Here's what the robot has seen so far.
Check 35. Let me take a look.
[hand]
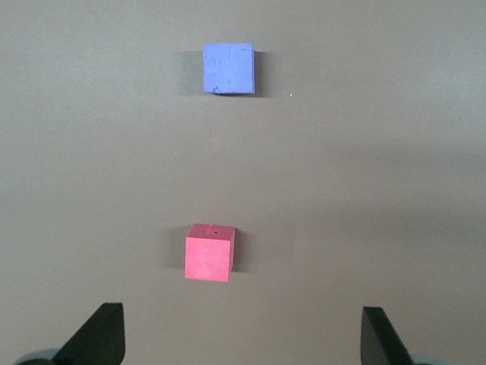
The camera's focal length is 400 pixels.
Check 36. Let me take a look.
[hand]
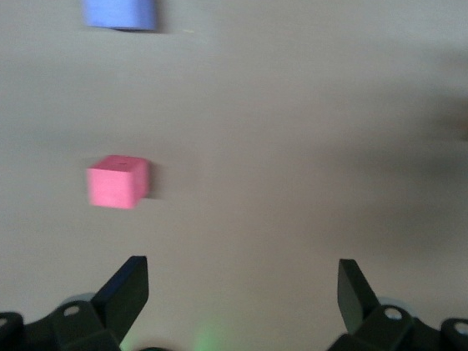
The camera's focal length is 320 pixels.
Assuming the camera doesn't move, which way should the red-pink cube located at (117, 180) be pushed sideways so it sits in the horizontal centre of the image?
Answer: right
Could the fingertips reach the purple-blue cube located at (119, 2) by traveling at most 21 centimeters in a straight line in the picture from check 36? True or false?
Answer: False.
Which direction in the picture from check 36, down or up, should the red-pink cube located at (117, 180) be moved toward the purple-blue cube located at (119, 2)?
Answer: up
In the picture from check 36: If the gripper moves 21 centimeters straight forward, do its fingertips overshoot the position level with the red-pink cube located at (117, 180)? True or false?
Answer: False.
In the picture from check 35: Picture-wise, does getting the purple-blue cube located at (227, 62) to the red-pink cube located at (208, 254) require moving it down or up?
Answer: down
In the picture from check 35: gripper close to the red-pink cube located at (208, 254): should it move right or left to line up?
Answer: left
